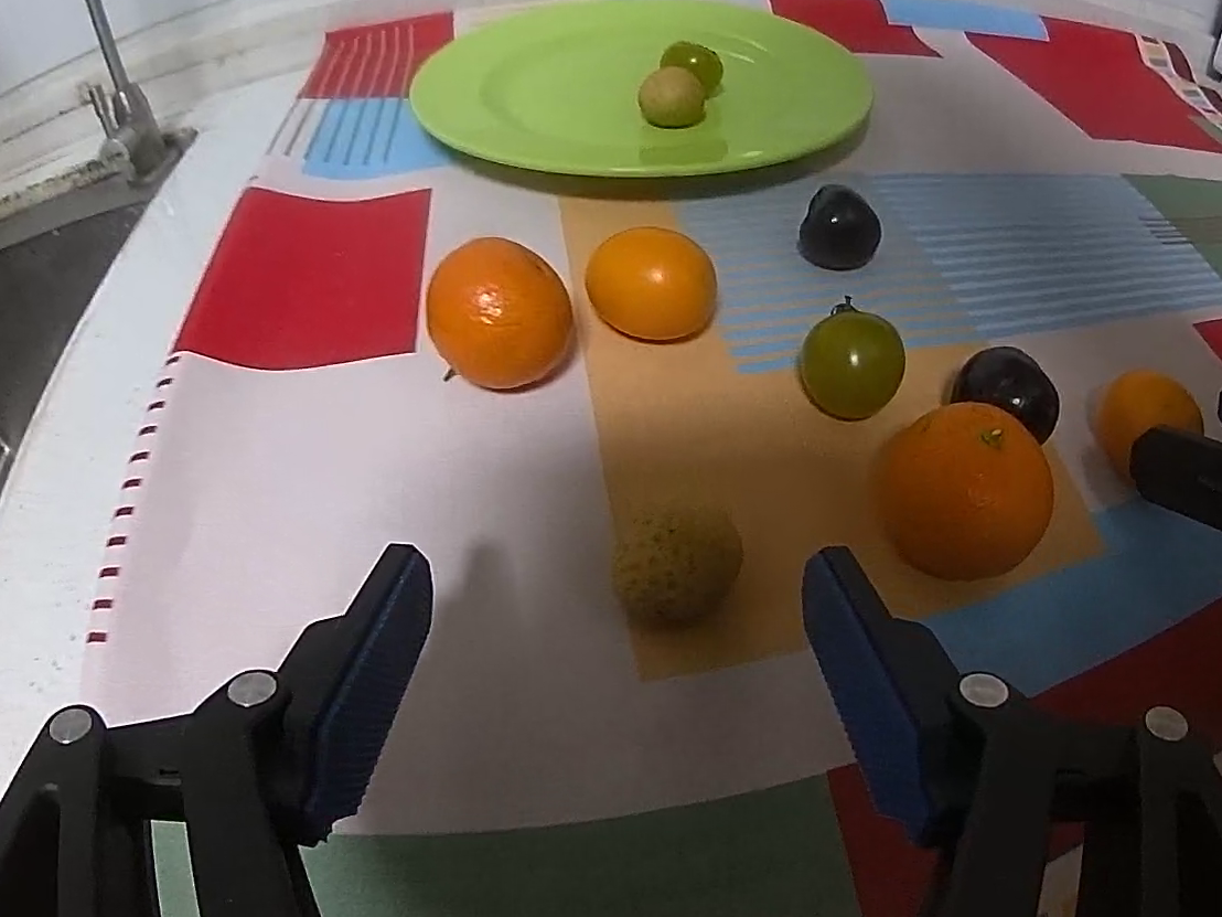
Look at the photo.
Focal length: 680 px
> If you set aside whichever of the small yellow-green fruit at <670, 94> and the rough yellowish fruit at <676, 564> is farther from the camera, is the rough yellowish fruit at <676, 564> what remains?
yes
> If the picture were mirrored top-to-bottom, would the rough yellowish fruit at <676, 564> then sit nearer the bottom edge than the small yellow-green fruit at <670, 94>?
no
